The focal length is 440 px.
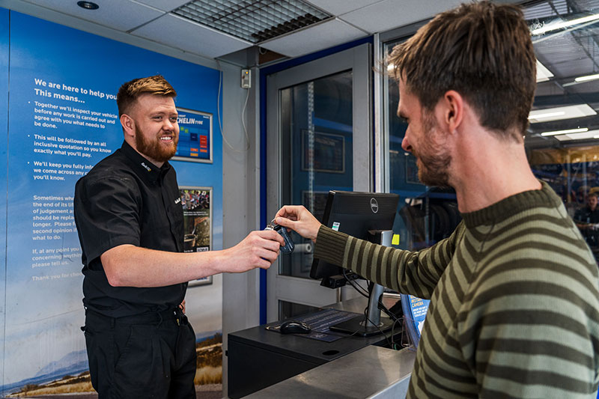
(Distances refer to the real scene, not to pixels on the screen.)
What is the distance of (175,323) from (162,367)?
0.19 meters

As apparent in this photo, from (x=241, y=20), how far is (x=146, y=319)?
6.04 ft

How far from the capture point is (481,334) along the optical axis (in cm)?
64

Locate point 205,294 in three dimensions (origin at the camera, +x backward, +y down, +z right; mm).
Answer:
(-3189, 691, -683)

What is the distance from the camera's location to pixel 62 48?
2.48 m

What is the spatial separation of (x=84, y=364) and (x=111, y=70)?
1.76m

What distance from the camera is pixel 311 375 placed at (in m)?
1.30

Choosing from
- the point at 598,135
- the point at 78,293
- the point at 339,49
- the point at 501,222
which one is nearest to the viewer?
the point at 501,222

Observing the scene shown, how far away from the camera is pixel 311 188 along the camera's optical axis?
3.33 meters

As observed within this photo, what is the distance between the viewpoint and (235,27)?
279cm

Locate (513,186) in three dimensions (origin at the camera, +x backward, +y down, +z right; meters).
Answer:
(-0.75, -0.02, 0.36)

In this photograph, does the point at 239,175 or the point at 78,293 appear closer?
the point at 78,293

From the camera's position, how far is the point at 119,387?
5.57ft

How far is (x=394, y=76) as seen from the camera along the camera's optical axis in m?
1.01

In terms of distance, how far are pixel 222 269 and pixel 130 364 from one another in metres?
0.66

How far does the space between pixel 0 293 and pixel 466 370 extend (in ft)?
7.72

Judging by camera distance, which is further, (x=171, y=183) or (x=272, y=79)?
(x=272, y=79)

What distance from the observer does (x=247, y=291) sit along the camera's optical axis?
3.57 meters

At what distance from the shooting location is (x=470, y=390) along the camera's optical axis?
2.33ft

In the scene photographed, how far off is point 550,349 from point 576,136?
2.00m

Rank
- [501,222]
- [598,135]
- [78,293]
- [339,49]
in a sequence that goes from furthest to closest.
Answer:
[339,49], [78,293], [598,135], [501,222]

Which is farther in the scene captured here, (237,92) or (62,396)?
(237,92)

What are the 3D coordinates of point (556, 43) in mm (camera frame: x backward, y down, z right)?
(-2268, -809, 1329)
